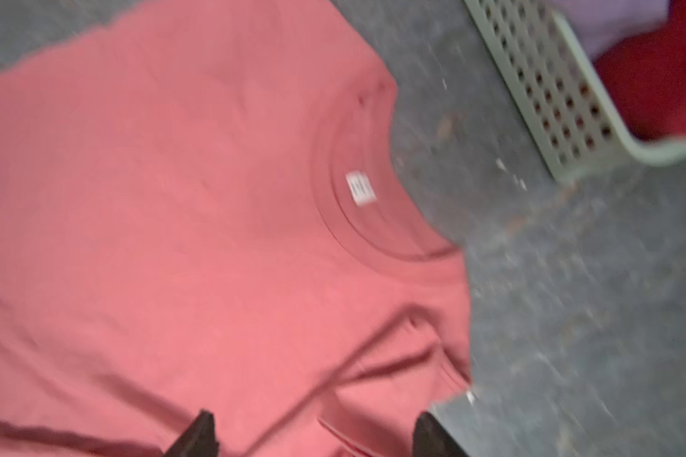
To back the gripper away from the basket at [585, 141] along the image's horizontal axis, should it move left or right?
left
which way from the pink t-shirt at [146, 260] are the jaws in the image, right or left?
right
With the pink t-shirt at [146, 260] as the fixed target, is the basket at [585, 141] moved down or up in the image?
down
